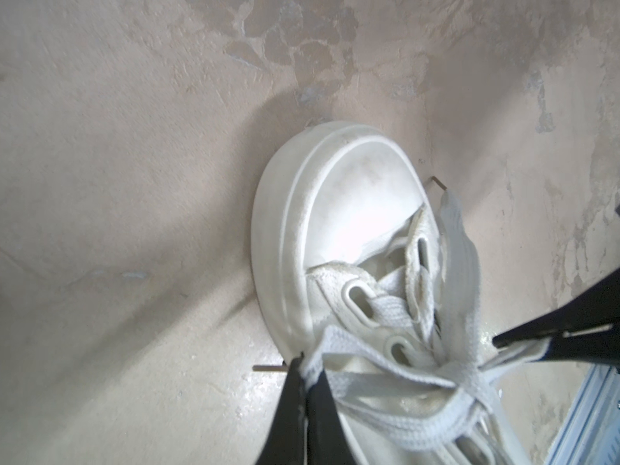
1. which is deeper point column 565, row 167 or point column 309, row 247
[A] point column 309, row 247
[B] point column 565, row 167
[B] point column 565, row 167
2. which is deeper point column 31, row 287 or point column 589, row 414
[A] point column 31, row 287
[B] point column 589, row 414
[B] point column 589, row 414
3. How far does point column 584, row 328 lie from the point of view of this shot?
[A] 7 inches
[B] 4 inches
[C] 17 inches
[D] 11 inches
[B] 4 inches
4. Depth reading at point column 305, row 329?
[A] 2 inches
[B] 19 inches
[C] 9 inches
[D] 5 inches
[D] 5 inches
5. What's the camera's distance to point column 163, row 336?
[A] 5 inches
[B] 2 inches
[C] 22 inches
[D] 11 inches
[A] 5 inches
